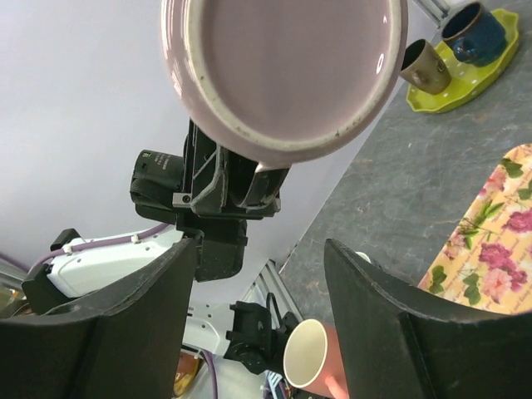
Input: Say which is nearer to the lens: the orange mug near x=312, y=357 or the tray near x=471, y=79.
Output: orange mug
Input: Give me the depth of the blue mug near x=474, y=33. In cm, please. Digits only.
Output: 46.9
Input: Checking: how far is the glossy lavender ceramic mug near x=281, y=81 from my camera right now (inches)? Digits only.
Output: 4.1
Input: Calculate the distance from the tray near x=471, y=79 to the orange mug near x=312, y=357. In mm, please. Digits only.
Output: 496
